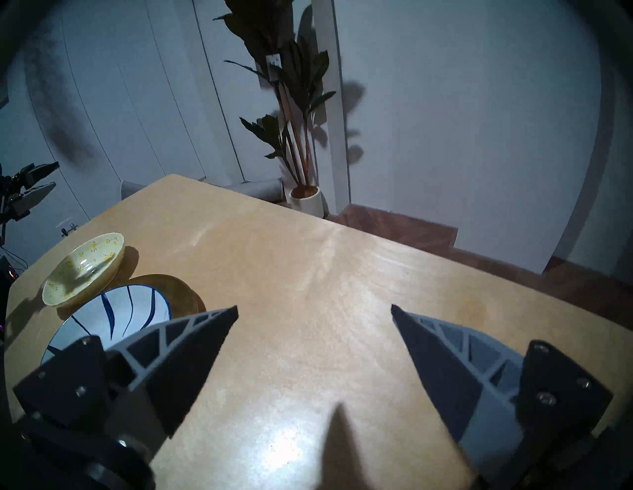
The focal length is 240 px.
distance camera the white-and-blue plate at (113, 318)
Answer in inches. 10.9 inches.
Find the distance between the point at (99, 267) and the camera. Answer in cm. 39.2 centimeters.
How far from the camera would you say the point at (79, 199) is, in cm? 168.4 centimeters.
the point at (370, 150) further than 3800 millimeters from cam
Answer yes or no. No.
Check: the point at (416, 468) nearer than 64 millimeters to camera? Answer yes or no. No.
